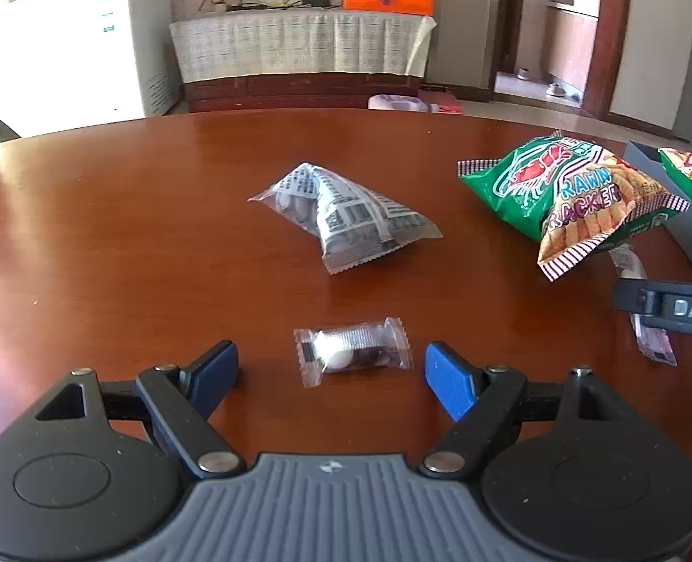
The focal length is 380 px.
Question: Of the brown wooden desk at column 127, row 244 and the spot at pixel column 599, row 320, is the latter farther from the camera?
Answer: No

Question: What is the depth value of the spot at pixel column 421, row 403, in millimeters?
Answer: 156 mm

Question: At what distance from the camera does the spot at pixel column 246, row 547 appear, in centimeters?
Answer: 4.1 cm

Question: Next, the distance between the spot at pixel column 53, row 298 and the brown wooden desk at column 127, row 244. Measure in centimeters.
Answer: 6.6 cm

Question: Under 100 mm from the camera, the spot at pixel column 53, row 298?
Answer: No

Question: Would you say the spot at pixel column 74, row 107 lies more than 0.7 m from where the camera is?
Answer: Yes

